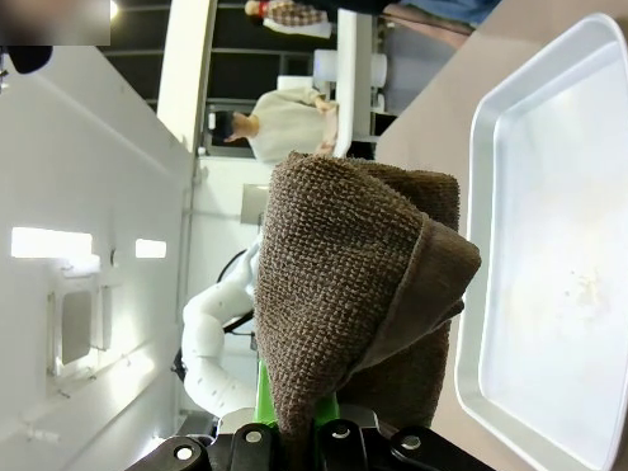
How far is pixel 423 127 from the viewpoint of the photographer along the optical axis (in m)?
0.846

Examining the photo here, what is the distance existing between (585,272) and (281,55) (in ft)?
20.068

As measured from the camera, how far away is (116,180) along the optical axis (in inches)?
143.40

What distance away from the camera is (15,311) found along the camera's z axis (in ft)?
7.387

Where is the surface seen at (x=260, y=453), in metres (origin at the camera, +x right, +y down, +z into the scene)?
(-0.011, 0.049, 0.095)

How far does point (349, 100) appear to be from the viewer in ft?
6.710

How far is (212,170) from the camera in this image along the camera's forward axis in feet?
17.634

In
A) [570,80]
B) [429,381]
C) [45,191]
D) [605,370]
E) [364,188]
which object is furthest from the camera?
[45,191]

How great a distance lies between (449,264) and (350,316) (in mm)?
30

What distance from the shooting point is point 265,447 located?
0.320 feet

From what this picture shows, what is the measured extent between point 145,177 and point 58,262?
1.733m

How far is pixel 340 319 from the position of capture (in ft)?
0.365

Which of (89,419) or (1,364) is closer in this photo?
(1,364)

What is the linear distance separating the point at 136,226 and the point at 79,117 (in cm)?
139.2

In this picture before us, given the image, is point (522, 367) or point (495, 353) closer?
point (522, 367)

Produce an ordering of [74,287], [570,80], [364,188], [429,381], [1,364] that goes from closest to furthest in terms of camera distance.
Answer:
[364,188] → [429,381] → [570,80] → [1,364] → [74,287]

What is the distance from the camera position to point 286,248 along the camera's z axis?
4.65 inches

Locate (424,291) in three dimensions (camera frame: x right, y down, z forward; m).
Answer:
(0.028, 0.014, 0.115)

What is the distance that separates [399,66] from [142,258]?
3.028 m

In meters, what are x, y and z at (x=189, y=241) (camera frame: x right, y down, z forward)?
(-1.460, 0.073, 5.325)

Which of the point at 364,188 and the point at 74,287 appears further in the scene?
the point at 74,287

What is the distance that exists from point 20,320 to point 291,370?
2.805 m

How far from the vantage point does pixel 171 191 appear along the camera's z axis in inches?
201.31
